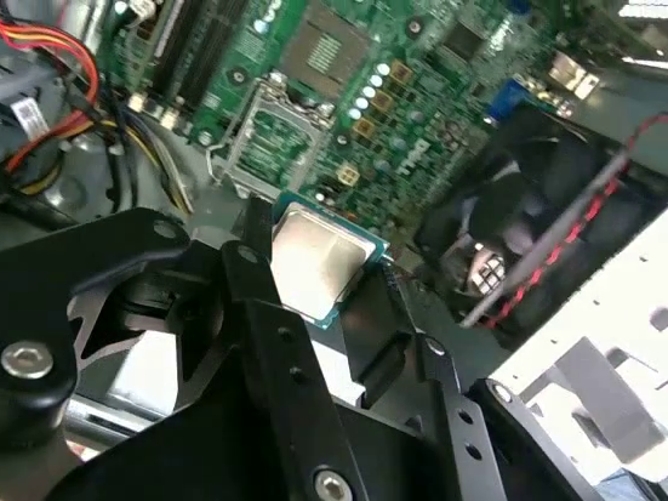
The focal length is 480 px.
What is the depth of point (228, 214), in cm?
28.9
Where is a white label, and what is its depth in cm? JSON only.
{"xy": [30, 118], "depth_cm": 26.6}
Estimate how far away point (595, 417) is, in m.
0.312
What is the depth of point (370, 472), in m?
0.077
